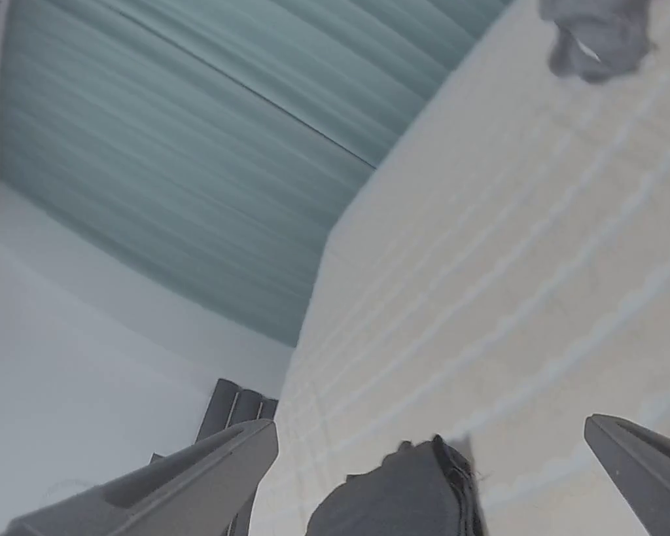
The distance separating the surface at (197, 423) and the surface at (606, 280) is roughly 2.75 metres.
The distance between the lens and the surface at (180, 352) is 2.28 metres.
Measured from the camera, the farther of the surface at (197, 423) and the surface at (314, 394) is the surface at (197, 423).
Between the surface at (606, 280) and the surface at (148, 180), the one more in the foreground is the surface at (606, 280).
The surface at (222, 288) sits 2.42 metres from the camera.
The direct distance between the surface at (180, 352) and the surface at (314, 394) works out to 1.87 metres.
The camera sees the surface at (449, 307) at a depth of 0.42 metres.
